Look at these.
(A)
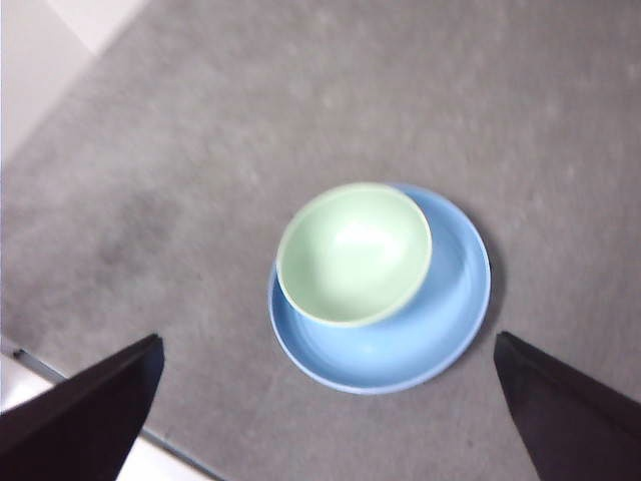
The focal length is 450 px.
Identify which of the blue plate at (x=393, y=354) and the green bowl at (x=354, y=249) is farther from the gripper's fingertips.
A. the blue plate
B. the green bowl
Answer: B
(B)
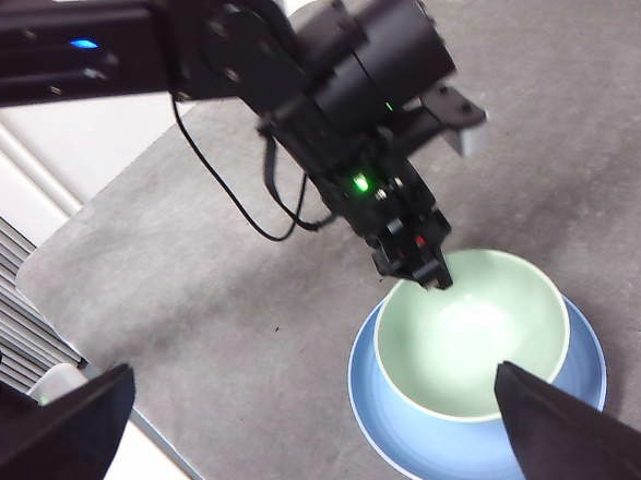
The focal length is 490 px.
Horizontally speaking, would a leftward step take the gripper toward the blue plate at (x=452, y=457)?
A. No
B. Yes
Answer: A
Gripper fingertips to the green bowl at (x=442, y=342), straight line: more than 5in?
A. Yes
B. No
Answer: A
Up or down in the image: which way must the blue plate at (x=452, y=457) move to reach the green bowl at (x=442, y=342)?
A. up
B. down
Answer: A
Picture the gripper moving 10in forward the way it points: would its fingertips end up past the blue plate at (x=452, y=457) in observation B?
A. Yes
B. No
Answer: A
